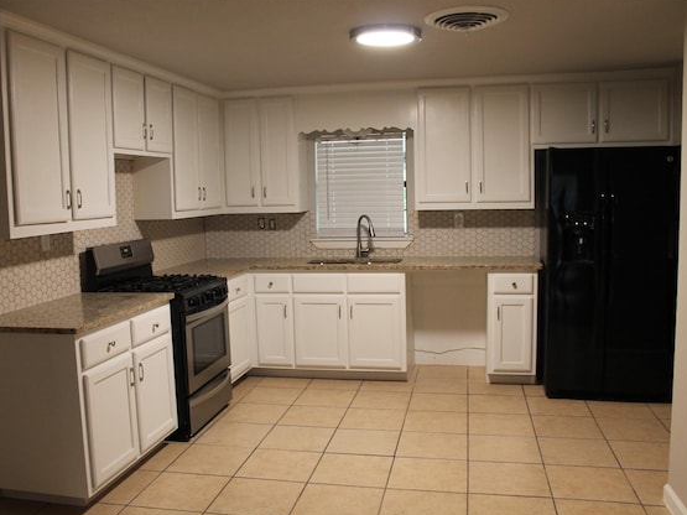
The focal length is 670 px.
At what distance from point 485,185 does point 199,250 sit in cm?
240

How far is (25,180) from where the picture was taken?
3025 mm

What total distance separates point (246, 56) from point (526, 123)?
2119 millimetres

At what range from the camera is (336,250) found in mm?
5570

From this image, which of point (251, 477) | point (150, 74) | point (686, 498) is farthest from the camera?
point (150, 74)

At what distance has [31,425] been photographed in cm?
302

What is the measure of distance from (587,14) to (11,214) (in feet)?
9.19

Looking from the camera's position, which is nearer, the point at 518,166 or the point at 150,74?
the point at 150,74

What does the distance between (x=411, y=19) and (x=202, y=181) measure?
7.44 ft

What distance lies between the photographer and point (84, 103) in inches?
137

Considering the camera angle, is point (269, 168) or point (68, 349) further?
point (269, 168)

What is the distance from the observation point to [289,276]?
4.98 meters

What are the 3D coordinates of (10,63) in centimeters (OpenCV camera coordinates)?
(-147, -85, 293)

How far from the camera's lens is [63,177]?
330 centimetres

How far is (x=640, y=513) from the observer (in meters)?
2.97

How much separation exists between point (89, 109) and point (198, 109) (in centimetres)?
140

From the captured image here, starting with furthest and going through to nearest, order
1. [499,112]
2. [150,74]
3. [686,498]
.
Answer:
1. [499,112]
2. [150,74]
3. [686,498]

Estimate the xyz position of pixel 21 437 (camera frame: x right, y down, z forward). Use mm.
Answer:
(-1474, 825, 3049)

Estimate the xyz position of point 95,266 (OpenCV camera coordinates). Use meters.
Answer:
(-1.47, 0.06, 3.96)

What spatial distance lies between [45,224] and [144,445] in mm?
1222

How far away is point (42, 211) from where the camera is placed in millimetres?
3149

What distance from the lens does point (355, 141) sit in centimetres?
546
